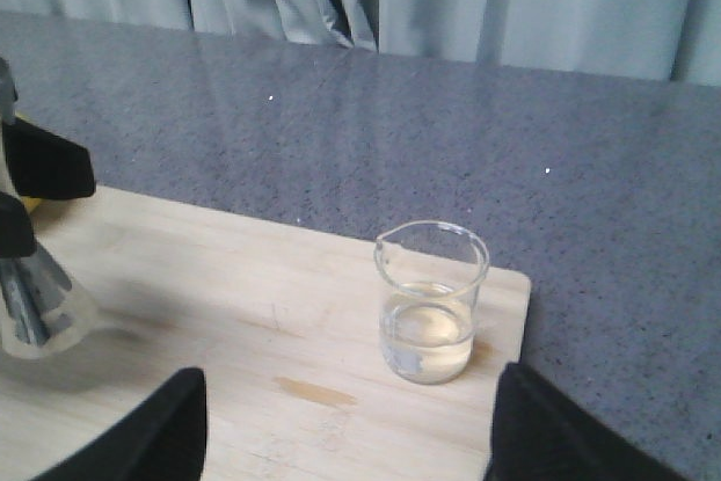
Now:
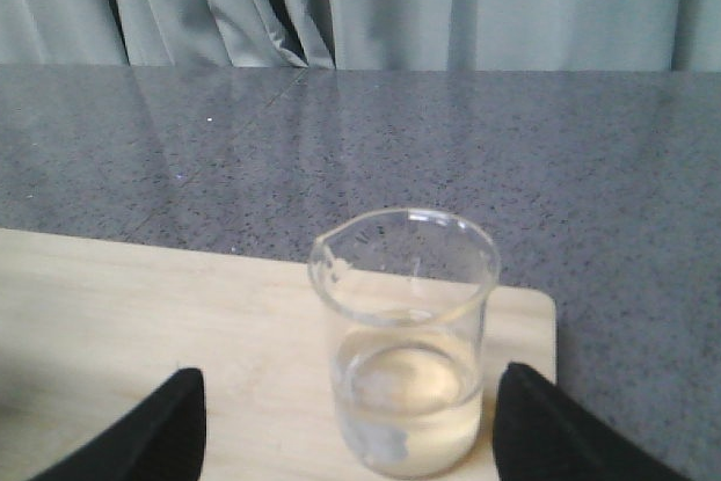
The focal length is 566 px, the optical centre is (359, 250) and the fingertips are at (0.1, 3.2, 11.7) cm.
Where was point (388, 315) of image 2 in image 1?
[418, 288]
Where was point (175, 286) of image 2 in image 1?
[265, 250]
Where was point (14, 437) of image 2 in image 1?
[172, 342]
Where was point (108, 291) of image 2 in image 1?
[216, 248]
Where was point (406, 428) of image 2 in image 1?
[423, 354]
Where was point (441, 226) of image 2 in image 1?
[457, 234]
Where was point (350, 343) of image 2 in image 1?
[392, 300]
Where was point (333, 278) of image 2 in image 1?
[387, 262]
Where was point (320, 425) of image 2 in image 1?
[368, 349]
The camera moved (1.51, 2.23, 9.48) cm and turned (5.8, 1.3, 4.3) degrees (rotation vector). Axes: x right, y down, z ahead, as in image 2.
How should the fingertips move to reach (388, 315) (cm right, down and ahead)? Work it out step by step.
Match in image 1: (418, 288)
Lens distortion: small
Corrected for the turn = (418, 288) rotated by (-5.8, -1.3, -4.3) degrees = (411, 342)
Shift in y = 342 - 315 = 27 px
Pixels from centre = 342 - 250 = 92 px
Depth = (focal length * move down - pixels from centre * move ahead) / shift = (566 * 2.23 - 92 * 9.48) / 27 = (1262.18 - 872.16) / 27 = 390.02 / 27 = 14.4 cm
Right of the camera = (x - centre x) * depth / focal length = (388 - 359) * 14.4 / 566 = 0.7 cm
Down from the camera = (y - centre y) * depth / focal length = (315 - 250) * 14.4 / 566 = 1.7 cm
From the fingertips = (right, down, depth) - fingertips = (0.7, 1.7, 14.4) - (0.1, 3.2, 11.7) = (0.6, -1.5, 2.7) cm
Is that point where the fingertips would close? no
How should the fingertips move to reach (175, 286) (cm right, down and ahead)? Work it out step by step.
Match in image 1: (265, 250)
Lens distortion: small
Corrected for the turn = (265, 250) rotated by (-5.8, -1.3, -4.3) degrees = (254, 315)
Shift in x = 254 - 175 = 79 px
Pixels from centre = 254 - 359 = -105 px
Depth = (focal length * move right - pixels from centre * move ahead) / shift = (566 * 1.51 - (-105) * 9.48) / 79 = (854.66 - (-995.4)) / 79 = 1850.06 / 79 = 23.4 cm
Right of the camera = (x - centre x) * depth / focal length = (175 - 359) * 23.4 / 566 = -7.6 cm
Down from the camera = (y - centre y) * depth / focal length = (286 - 250) * 23.4 / 566 = 1.5 cm
From the fingertips = (right, down, depth) - fingertips = (-7.6, 1.5, 23.4) - (0.1, 3.2, 11.7) = (-7.7, -1.7, 11.7) cm
Is that point where the fingertips would close? no
